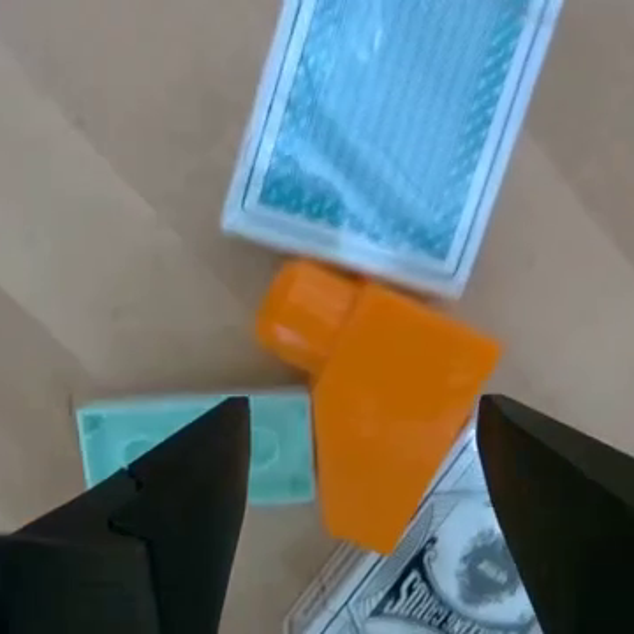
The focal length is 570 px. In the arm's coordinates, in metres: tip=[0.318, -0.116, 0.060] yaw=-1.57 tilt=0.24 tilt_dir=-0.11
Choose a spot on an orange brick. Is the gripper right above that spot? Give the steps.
Orange brick: pixel (384, 405)
Going straight down, the gripper lands at: (346, 379)
Offset right in the picture ≈ 0.009 m
Offset up in the picture ≈ -0.007 m
Picture right, in the arm's axes = (cos(yaw), sin(yaw)) = (cos(-1.57), sin(-1.57)) = (0.001, -1.000)
Picture up, in the arm's axes = (-sin(yaw), cos(yaw)) = (1.000, 0.001)
Move = offset right * picture right + offset up * picture up = 0.009 * (0.001, -1.000) + (-0.007) * (1.000, 0.001) = (-0.007, -0.009) m
Target = tip + move = (0.318, -0.116) + (-0.007, -0.009) = (0.311, -0.125) m
Length of the move = sqrt((-0.007)^2 + (-0.009)^2) = 0.011 m
Lined up (within 0.02 m)? 0.011 < 0.02, so yes
